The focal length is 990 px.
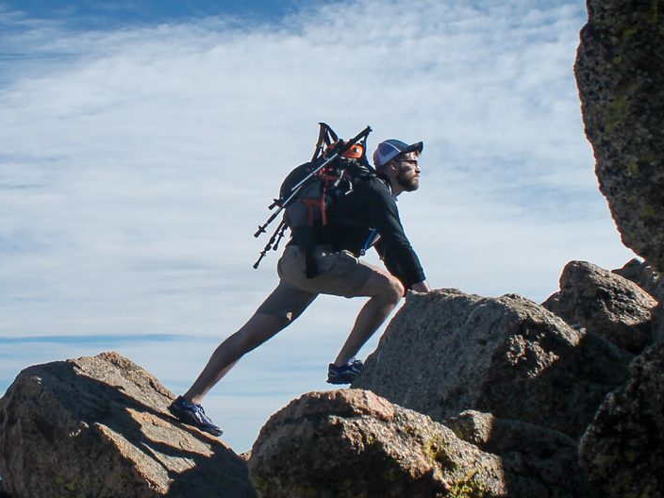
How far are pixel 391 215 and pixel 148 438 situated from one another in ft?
15.5

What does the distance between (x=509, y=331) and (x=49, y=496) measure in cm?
630

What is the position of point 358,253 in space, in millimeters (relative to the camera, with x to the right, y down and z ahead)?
(404, 64, 14912)

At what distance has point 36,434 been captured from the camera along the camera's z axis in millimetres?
13034

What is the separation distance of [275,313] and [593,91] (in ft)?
23.6

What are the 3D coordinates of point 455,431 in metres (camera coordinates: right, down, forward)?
(1.25, 1.85, 10.02)

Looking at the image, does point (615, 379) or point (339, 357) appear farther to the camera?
point (339, 357)

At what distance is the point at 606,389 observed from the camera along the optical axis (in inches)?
466

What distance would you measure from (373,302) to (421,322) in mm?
1272

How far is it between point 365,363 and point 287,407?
5.83m

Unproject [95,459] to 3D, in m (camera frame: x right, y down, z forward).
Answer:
(-2.98, 2.66, 12.51)

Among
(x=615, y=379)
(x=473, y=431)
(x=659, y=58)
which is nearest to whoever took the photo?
(x=659, y=58)

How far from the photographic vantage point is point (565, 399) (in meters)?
11.6

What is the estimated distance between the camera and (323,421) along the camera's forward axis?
8805mm

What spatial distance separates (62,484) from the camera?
1277 cm

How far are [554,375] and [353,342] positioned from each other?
13.7ft

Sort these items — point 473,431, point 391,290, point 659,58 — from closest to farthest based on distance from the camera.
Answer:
point 659,58 → point 473,431 → point 391,290

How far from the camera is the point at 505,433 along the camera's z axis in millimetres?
9981

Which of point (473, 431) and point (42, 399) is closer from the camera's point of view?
point (473, 431)

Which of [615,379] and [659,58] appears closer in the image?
[659,58]

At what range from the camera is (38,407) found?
1310 centimetres

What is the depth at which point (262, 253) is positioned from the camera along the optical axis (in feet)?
50.8

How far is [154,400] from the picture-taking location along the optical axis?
594 inches
